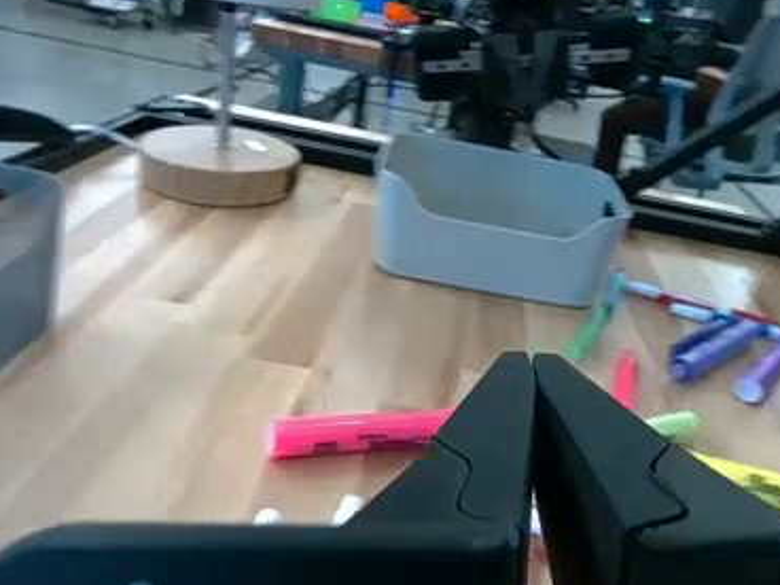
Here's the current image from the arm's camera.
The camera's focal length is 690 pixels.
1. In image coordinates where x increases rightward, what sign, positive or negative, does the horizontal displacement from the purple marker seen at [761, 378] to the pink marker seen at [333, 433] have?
negative
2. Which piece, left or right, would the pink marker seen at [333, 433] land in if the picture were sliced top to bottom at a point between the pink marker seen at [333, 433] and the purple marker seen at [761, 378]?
left
